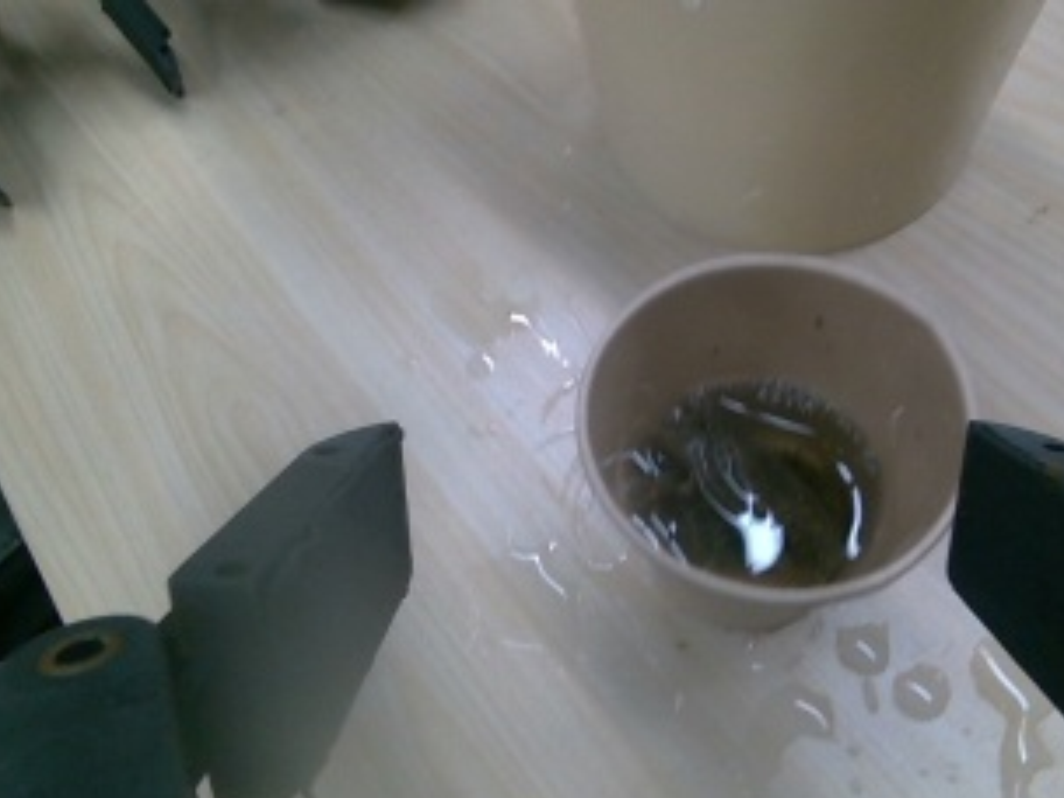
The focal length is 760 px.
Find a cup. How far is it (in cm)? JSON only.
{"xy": [792, 110], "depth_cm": 20.7}
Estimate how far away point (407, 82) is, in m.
0.312
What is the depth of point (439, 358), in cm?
25.2
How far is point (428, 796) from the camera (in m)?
0.195
